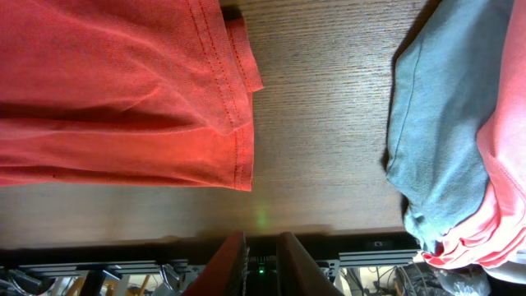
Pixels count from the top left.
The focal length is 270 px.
sideways move needed to align with the red garment at (485, 241) in inches? Estimate: 8.5 in to the right.
In the wrist camera, up or down from the end effector centerline, how far is the cloth at (130, 80) in inches? Just 1.6 in up.
To center the gripper on the cloth at (130, 80), go left or right? Left!
